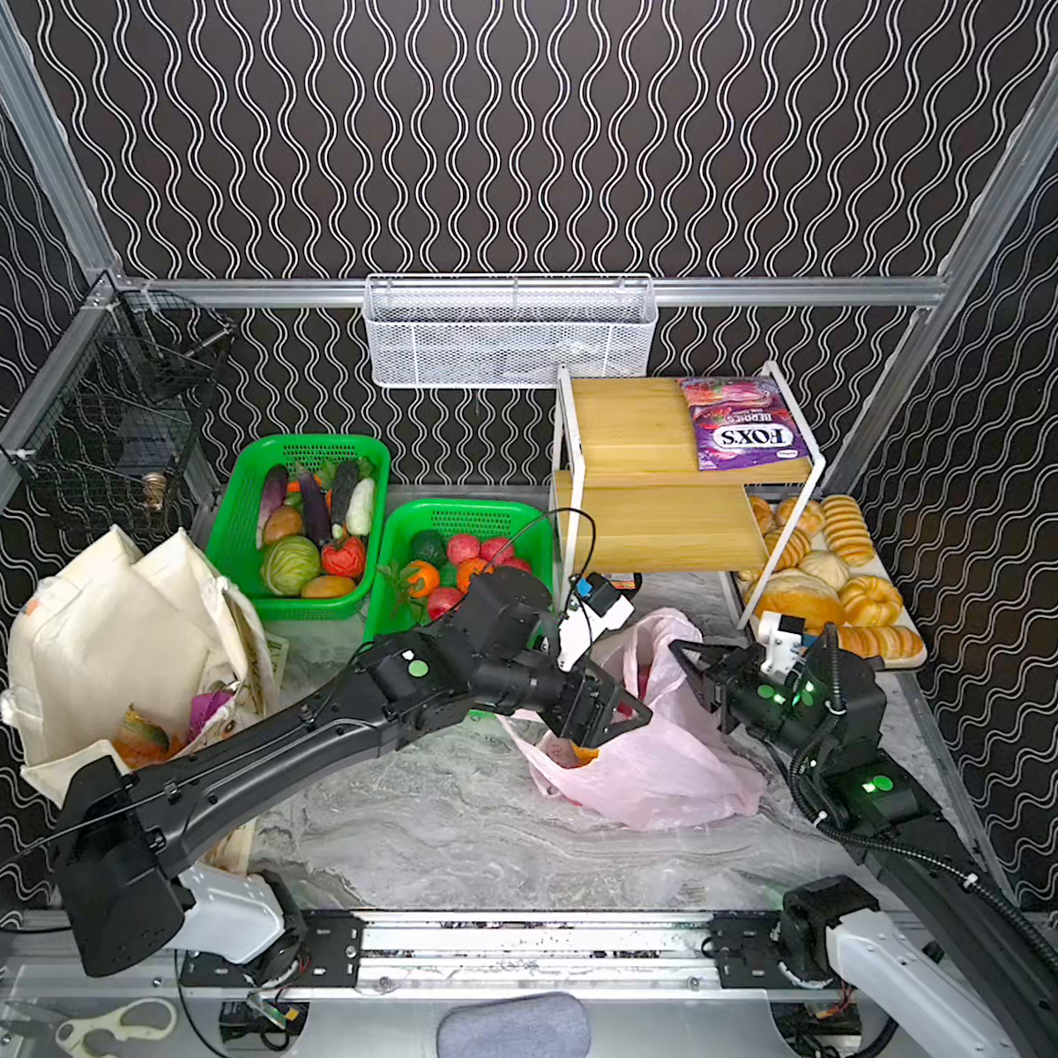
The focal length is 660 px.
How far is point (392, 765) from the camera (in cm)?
90.4
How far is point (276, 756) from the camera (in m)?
0.459
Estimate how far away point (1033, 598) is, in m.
0.803
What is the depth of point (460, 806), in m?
0.868
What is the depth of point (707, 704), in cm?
71.1
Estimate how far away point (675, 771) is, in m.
0.745
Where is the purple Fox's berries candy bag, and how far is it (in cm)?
(739, 421), 80.2 cm
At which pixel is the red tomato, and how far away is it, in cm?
(344, 556), 104.8 cm
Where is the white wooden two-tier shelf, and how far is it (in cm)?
(652, 474), 78.7 cm
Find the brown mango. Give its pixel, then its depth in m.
(316, 586), 1.009 m
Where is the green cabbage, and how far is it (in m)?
(288, 562), 1.008 m
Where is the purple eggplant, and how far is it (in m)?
(315, 512), 1.137 m
